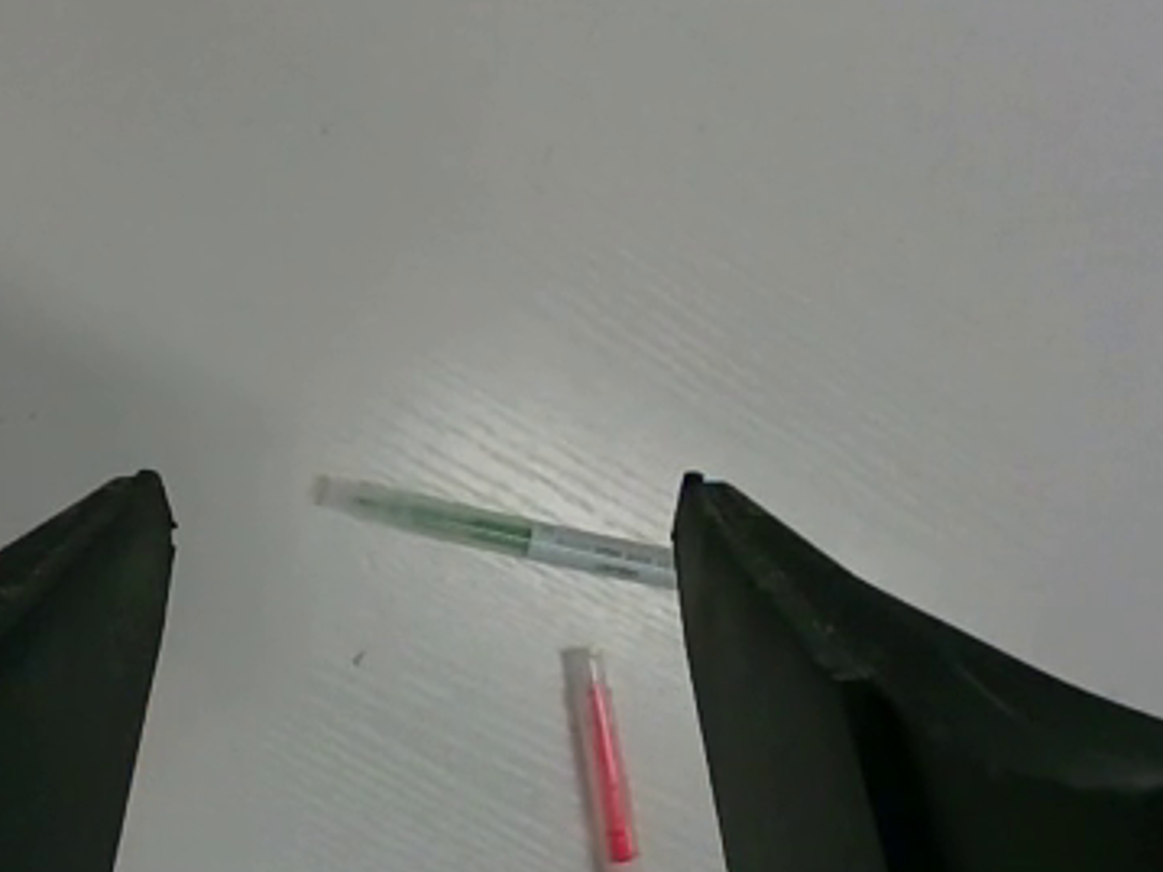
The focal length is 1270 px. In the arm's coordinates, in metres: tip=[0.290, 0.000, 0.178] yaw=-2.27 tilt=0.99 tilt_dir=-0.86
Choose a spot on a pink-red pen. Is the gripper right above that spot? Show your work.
Pink-red pen: pixel (610, 863)
Going straight down, the gripper lands at: (277, 489)
Gap right in the picture ~ 0.087 m
Gap up in the picture ~ -0.097 m
Picture right, in the arm's axes = (cos(yaw), sin(yaw)) = (cos(-2.27), sin(-2.27)) = (-0.644, -0.765)
Picture up, in the arm's axes = (-sin(yaw), cos(yaw)) = (0.765, -0.644)
Move = gap right * picture right + gap up * picture up = 0.087 * (-0.644, -0.765) + (-0.097) * (0.765, -0.644) = (-0.130, -0.004) m
New position = tip + move = (0.290, 0.000) + (-0.130, -0.004) = (0.160, -0.004) m
Distance to move = sqrt((-0.130)**2 + (-0.004)**2) = 0.130 m
Lined up (within 0.02 m)? 0.130 >= 0.02, so no
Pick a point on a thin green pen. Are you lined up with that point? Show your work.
Thin green pen: pixel (497, 533)
Going straight down, the gripper lands at: (277, 489)
Gap right in the picture ~ 0.056 m
Gap up in the picture ~ -0.011 m
Picture right, in the arm's axes = (cos(yaw), sin(yaw)) = (cos(-2.27), sin(-2.27)) = (-0.644, -0.765)
Picture up, in the arm's axes = (-sin(yaw), cos(yaw)) = (0.765, -0.644)
Move = gap right * picture right + gap up * picture up = 0.056 * (-0.644, -0.765) + (-0.011) * (0.765, -0.644) = (-0.044, -0.036) m
New position = tip + move = (0.290, 0.000) + (-0.044, -0.036) = (0.246, -0.036) m
Distance to move = sqrt((-0.044)**2 + (-0.036)**2) = 0.057 m
Lined up (within 0.02 m)? 0.057 >= 0.02, so no
